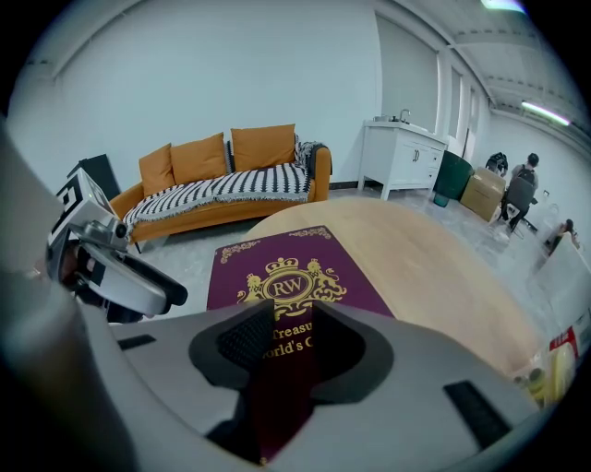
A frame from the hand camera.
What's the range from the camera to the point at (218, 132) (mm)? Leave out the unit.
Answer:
1019
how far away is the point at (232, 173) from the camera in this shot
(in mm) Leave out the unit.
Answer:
1039
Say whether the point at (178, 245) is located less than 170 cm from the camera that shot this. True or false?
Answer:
True
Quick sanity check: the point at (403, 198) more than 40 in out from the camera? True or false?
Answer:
True
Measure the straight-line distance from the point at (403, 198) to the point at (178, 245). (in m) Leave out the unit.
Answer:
2.388
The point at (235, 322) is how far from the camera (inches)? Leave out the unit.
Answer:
2.4
